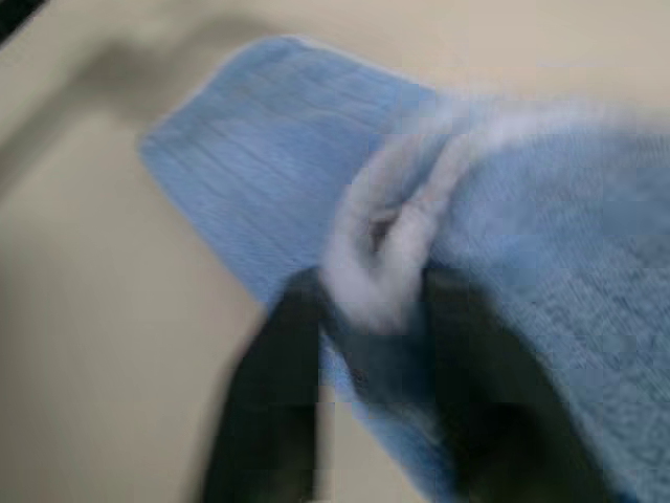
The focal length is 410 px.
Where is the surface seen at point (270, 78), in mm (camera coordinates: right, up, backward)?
(-32, 89, -211)

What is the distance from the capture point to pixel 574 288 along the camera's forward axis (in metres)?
0.088

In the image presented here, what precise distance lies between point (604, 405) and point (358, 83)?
0.153 m

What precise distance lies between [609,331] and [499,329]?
3.1cm

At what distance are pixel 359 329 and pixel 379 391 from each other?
13mm

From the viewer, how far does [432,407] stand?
0.260 feet

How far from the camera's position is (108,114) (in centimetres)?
27.0

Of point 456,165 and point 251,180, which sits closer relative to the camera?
point 456,165

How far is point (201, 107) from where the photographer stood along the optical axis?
22.2cm

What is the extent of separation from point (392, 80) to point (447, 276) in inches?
4.96

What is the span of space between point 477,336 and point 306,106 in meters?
0.149

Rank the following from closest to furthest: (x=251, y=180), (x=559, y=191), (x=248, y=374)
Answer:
1. (x=248, y=374)
2. (x=559, y=191)
3. (x=251, y=180)

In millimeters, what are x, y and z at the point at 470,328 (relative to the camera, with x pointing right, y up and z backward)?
(23, -13, -69)

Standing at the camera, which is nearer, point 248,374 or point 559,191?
point 248,374

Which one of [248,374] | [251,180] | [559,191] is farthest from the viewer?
[251,180]

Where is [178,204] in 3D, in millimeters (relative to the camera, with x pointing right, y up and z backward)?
(-72, 22, -193)

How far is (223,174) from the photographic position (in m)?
0.186

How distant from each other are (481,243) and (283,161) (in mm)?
102

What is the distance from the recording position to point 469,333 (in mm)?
68

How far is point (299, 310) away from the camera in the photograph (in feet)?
0.251

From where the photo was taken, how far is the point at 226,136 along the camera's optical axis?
0.656 feet

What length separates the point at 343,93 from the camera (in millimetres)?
183

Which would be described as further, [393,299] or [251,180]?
[251,180]
